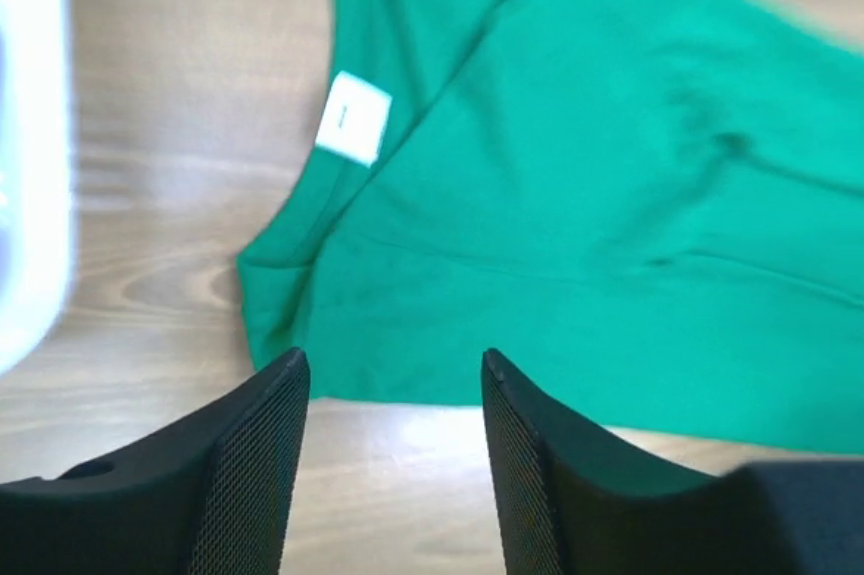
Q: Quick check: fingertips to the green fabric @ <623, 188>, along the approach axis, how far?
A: 0.165 m.
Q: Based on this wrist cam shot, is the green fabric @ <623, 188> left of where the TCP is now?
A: No.
